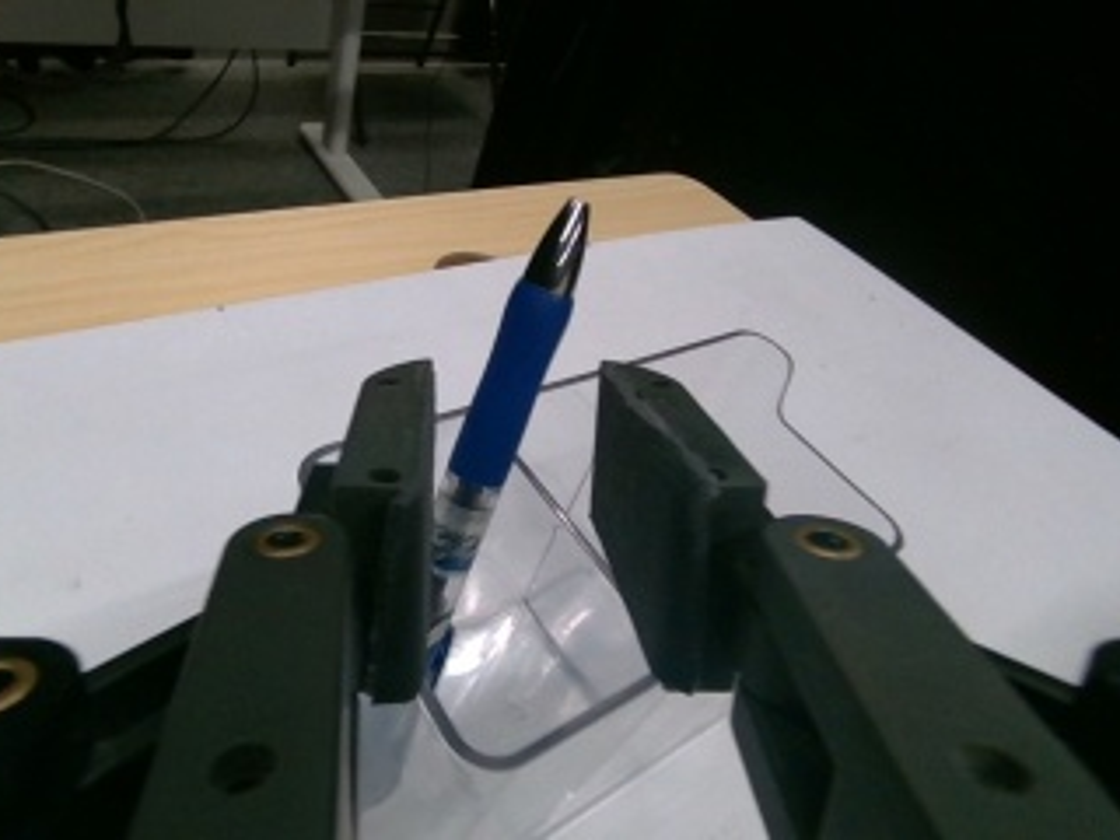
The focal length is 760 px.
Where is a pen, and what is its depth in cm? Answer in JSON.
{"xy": [540, 306], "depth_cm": 13.9}
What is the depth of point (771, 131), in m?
0.909
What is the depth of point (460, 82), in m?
2.233
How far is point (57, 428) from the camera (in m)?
0.249
